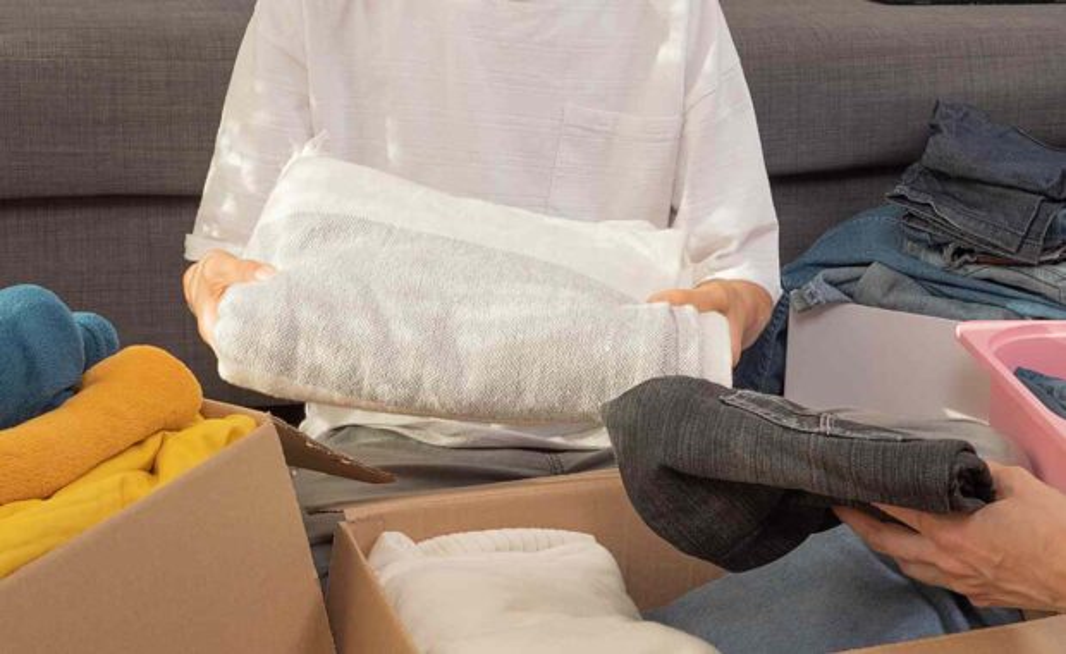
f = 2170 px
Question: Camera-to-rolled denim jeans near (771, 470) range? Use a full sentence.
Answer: In this image, the depth of the rolled denim jeans near (771, 470) is roughly 133cm.

